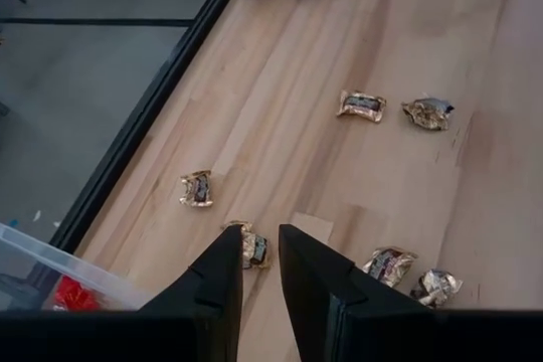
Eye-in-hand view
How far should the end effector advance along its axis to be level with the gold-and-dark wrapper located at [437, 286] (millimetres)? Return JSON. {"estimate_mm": 117}
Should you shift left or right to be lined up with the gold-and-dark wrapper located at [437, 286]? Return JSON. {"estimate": "right"}
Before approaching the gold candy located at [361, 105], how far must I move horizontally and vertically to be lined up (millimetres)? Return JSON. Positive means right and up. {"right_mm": 141, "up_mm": 14}
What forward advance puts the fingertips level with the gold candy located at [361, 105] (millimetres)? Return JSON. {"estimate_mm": 278}
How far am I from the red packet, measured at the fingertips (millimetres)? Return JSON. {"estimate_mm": 326}
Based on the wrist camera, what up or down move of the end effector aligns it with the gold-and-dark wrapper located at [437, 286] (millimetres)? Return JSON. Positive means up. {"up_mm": -109}
